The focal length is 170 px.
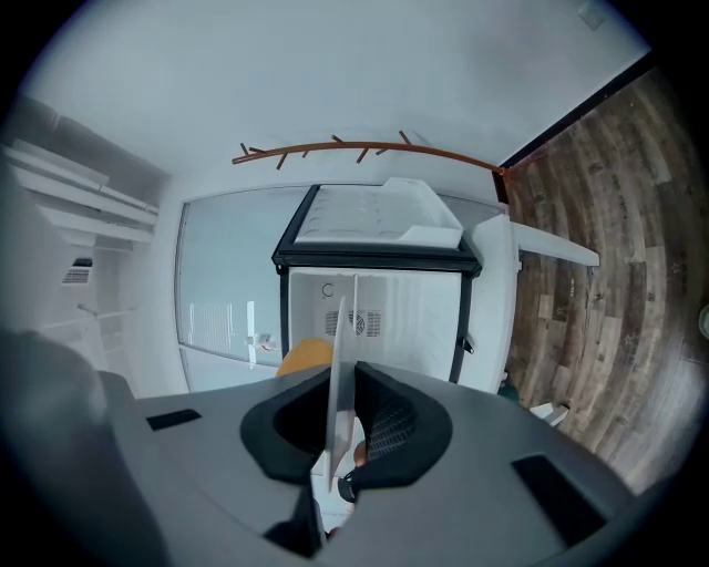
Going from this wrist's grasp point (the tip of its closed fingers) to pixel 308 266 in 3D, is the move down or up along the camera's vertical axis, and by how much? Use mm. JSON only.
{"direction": "up", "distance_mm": 85}

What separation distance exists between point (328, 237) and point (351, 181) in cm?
67.5

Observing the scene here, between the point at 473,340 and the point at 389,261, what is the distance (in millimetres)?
295

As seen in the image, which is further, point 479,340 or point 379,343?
point 379,343

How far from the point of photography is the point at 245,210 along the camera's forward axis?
2.784ft

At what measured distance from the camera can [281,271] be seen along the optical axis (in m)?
0.357

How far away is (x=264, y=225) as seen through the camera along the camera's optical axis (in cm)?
85.5

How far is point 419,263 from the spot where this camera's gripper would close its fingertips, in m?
0.275

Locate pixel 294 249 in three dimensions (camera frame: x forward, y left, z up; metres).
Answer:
(0.326, 0.124, 0.064)

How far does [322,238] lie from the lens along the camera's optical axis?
0.343 m

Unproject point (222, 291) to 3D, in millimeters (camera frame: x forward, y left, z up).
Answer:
(857, 803, -65)

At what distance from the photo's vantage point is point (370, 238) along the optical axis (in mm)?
345

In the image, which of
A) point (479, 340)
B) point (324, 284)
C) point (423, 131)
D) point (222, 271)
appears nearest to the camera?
point (479, 340)

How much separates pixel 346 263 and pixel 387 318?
1.031 feet

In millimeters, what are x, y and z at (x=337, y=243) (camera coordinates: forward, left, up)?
(336, 36, 78)

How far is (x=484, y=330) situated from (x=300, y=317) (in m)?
0.462

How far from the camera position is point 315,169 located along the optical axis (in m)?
0.827

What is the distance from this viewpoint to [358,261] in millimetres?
329

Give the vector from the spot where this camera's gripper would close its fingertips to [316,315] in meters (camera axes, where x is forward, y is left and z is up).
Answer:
(0.458, 0.127, -0.065)

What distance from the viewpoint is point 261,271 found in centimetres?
86.1

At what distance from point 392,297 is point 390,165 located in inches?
30.05

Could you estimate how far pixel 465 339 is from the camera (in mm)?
364

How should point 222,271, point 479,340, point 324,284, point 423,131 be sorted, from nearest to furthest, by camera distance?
point 479,340, point 324,284, point 423,131, point 222,271

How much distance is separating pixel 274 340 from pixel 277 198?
77.1cm

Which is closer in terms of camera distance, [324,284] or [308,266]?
[308,266]

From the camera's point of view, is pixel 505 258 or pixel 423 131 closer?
pixel 505 258

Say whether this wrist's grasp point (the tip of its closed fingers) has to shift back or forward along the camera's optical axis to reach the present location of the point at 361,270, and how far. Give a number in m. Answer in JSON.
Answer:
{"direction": "forward", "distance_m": 0.256}
